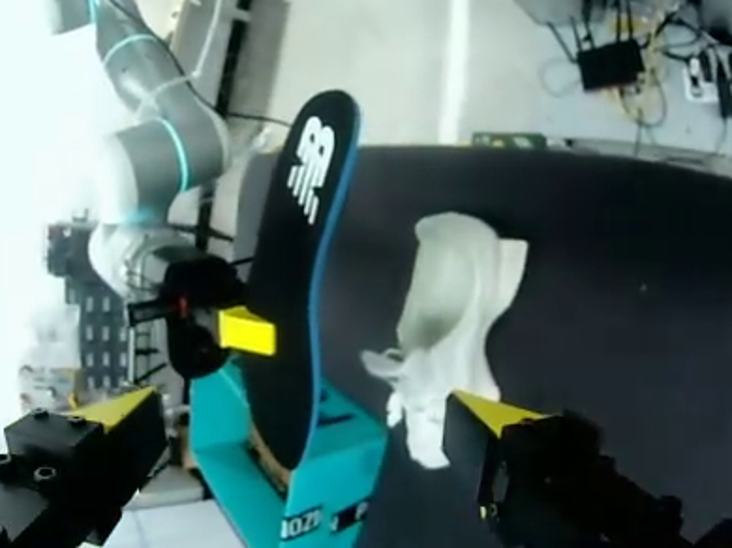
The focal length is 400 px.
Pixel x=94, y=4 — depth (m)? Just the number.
0.403

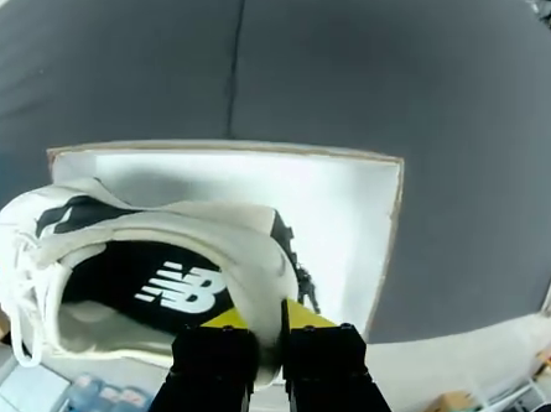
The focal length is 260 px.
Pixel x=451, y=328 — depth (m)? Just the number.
0.388

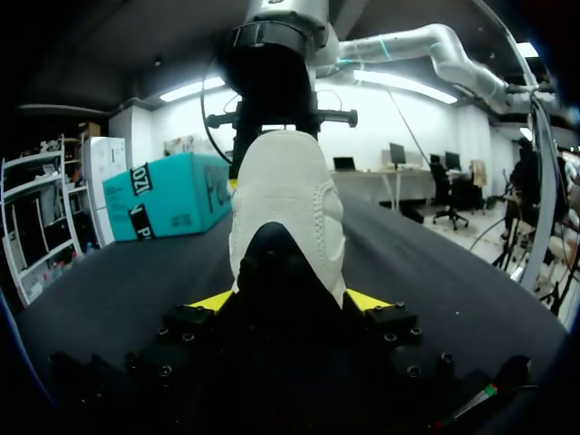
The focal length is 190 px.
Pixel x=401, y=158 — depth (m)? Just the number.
2.814

